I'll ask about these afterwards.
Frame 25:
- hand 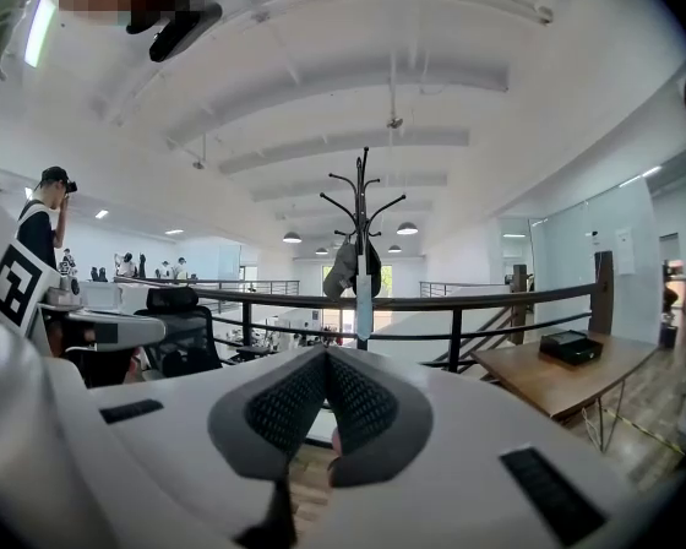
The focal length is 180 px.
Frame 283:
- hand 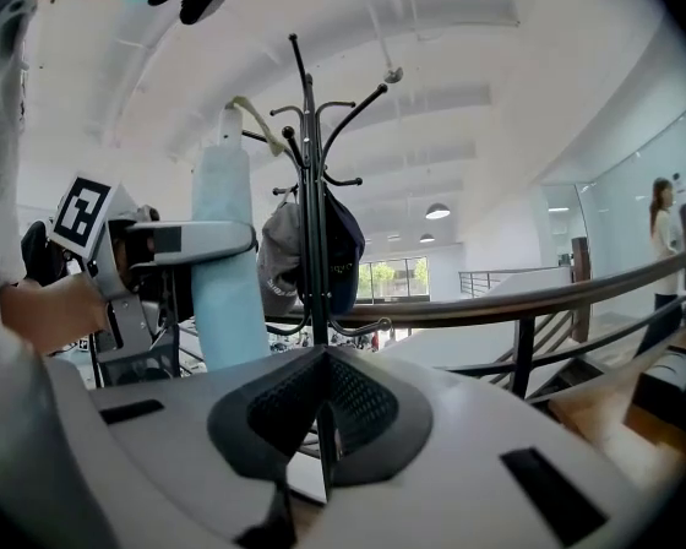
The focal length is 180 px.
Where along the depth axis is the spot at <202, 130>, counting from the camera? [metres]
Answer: 1.90m
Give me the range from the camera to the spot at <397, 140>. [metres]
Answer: 2.86m
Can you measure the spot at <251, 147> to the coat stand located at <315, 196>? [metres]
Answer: 3.57m
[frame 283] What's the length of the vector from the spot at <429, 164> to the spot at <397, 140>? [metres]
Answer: 1.04m
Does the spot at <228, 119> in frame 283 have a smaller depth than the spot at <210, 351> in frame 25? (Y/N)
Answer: Y
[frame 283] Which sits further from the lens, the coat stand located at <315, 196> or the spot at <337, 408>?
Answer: the coat stand located at <315, 196>
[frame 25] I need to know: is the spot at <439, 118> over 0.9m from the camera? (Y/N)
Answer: Y
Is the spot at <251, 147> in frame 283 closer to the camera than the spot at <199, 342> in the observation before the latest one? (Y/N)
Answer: N
